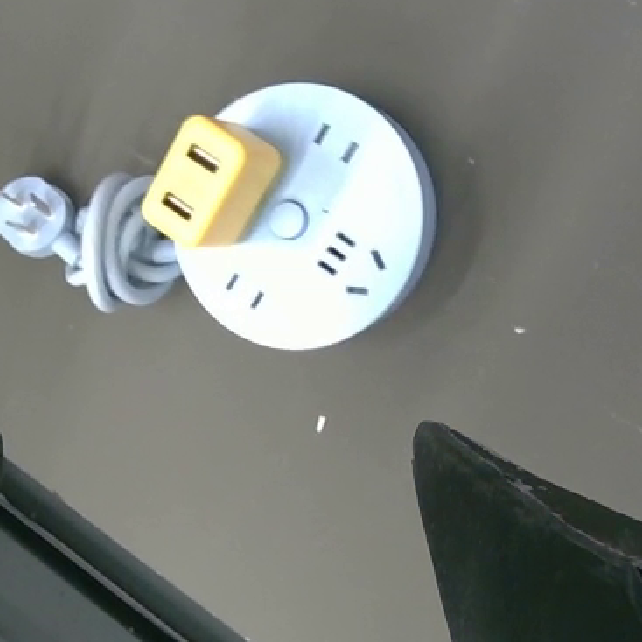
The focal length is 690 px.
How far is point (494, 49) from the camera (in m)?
0.247
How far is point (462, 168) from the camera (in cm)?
25.8
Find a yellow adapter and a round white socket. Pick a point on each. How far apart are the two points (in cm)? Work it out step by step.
Yellow adapter: pixel (210, 181), depth: about 22.2 cm
Round white socket: pixel (312, 216), depth: about 25.6 cm
Offset in the image plane: about 3.8 cm
Depth offset = 25.6 - 22.2 = 3.4 cm
Total distance = sqrt(offset in the image plane^2 + depth offset^2) = sqrt(3.8^2 + 3.4^2) = 5.1 cm
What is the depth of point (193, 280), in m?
0.281
